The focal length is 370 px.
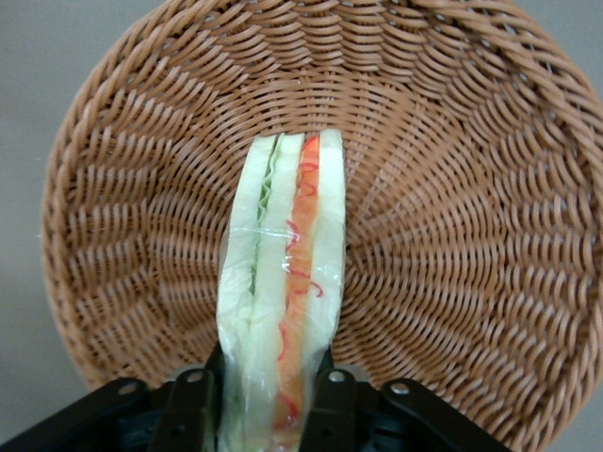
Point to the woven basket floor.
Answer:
(452,217)

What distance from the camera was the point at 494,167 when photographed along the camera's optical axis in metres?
0.203

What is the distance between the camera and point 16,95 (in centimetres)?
23.2

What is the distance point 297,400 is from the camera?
12.7 centimetres

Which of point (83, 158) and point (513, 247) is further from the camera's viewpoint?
point (513, 247)

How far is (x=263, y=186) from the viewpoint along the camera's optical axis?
16.0 cm

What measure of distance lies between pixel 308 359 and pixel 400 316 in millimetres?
110

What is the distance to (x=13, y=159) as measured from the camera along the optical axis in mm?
241

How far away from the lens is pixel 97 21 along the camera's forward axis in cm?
21.8

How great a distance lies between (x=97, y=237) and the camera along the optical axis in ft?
0.682

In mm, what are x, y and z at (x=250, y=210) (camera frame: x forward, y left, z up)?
(155, 23, 9)

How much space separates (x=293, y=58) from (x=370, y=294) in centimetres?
14.2

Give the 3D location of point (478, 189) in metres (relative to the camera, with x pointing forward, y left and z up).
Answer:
(0.207, -0.099, 0.023)

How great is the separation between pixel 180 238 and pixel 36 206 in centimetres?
10.7

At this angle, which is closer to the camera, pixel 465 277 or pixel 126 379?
pixel 126 379

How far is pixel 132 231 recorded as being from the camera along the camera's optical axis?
0.226 meters

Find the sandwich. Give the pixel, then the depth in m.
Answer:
(282,272), 0.142 m

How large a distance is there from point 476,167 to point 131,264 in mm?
215

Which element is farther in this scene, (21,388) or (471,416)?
(21,388)
